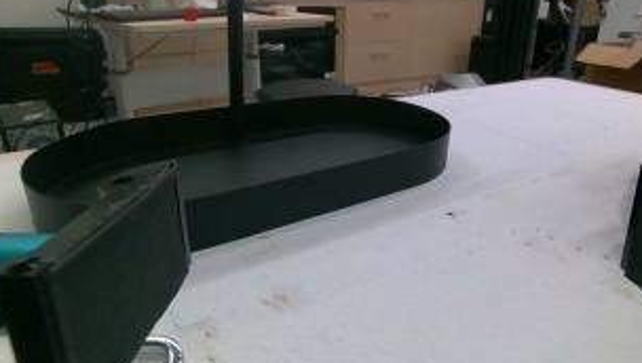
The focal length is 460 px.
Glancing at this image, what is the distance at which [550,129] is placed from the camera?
0.446 meters

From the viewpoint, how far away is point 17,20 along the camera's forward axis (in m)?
2.595

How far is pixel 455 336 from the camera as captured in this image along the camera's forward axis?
184 millimetres

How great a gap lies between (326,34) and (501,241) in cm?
300.6

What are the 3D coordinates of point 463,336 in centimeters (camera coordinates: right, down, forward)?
(5.8, 6.2, 18.3)

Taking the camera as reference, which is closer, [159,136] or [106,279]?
[106,279]

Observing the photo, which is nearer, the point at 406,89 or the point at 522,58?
the point at 522,58

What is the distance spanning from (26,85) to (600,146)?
273.0cm

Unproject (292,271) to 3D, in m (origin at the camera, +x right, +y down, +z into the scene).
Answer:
(-0.013, 0.043, 0.225)

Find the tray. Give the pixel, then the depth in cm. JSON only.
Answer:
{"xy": [260, 161], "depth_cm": 35.6}

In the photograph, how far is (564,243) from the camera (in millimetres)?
248

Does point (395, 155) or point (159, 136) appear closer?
point (395, 155)

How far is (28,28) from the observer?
2.434 m

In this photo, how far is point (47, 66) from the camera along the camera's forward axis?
8.008ft

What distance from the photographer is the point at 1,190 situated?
31.4 centimetres

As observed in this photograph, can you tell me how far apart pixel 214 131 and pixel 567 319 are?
0.945 feet

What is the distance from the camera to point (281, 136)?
407mm

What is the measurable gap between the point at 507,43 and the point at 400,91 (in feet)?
6.214
